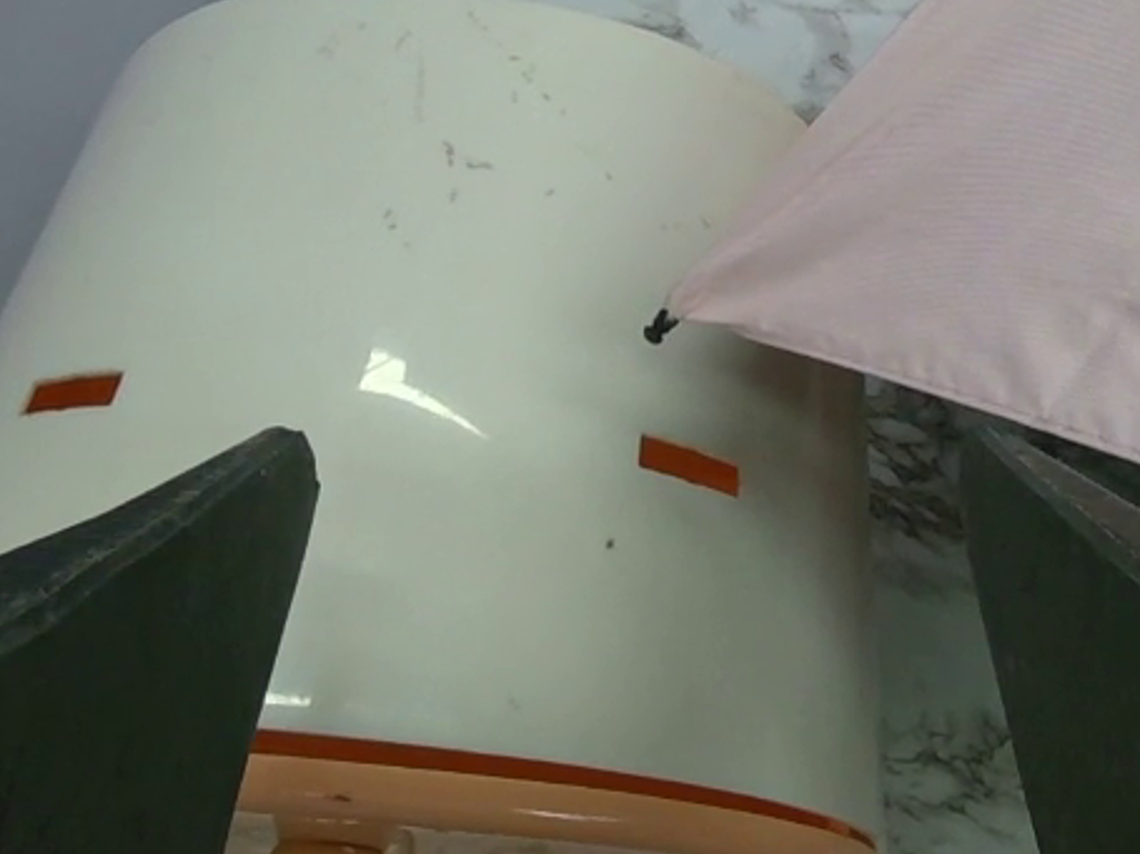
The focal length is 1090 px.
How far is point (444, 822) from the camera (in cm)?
16.6
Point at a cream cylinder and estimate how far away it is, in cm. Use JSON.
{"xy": [407, 176], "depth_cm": 21.8}
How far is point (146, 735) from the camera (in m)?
0.10
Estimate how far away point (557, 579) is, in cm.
18.3
